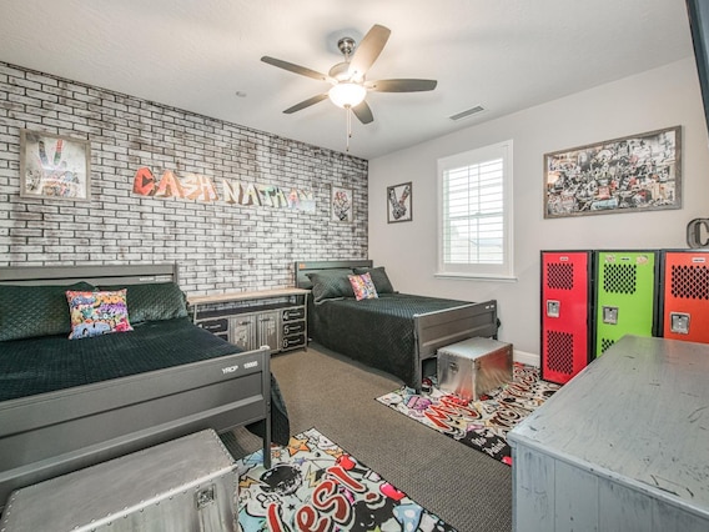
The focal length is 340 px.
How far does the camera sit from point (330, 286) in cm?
417

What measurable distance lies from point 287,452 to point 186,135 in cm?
325

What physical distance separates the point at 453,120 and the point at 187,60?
9.05 ft

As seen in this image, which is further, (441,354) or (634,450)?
(441,354)

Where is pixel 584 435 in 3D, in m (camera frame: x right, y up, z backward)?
(0.54, -0.40, -0.83)

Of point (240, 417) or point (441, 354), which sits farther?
point (441, 354)

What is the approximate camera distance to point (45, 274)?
274 centimetres

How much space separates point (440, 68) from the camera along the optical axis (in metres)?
2.82

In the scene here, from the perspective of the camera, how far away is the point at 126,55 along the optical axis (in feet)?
8.29

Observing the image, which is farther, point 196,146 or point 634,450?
point 196,146

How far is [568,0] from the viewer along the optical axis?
2115 millimetres

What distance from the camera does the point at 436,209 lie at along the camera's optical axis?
4515 millimetres

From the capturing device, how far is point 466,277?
420cm

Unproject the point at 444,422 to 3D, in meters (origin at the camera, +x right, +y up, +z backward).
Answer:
(0.63, -1.11, -2.45)

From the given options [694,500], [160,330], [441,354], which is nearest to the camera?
[694,500]

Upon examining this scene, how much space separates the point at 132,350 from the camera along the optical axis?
6.52 ft

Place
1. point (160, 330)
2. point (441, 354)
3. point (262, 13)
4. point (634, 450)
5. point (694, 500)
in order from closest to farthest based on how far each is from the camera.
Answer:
point (694, 500), point (634, 450), point (262, 13), point (160, 330), point (441, 354)

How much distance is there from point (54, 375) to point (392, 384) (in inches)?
96.7

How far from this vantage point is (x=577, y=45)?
2573 mm

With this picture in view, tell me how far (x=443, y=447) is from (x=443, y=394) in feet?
2.63

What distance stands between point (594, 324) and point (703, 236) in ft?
3.36

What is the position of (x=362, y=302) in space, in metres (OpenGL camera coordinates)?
(0.08, -0.42, -3.88)

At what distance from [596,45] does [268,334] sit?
150 inches
